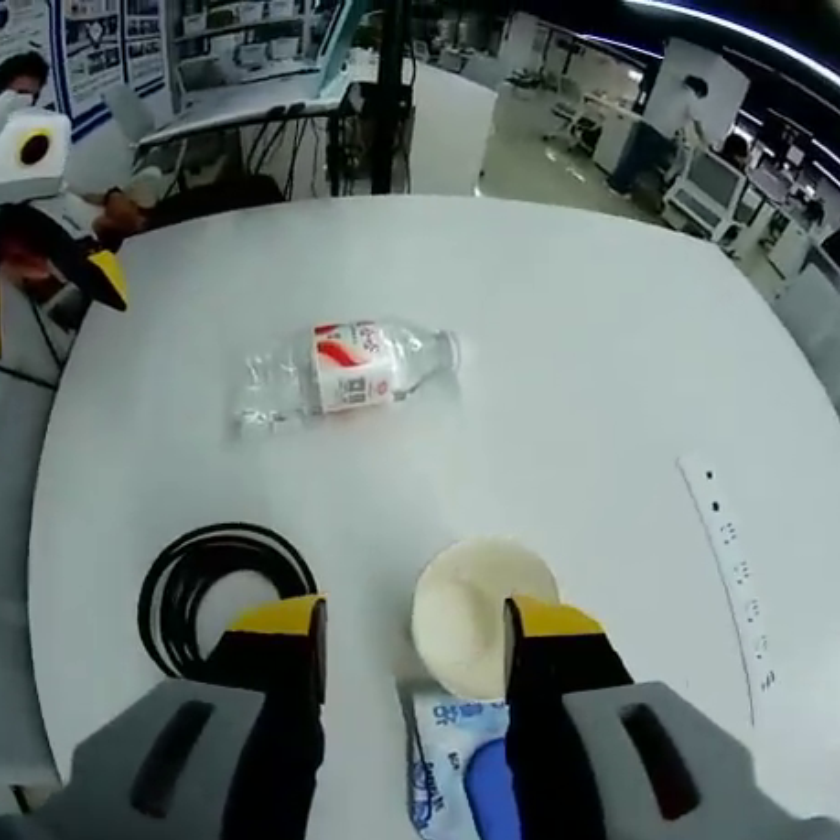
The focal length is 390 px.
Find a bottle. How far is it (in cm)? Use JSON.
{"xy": [335, 366], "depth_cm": 23.9}
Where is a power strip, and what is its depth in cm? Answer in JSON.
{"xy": [718, 513], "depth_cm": 26.7}
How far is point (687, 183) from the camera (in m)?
1.647
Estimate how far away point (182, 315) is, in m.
0.321
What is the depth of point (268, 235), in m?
0.400
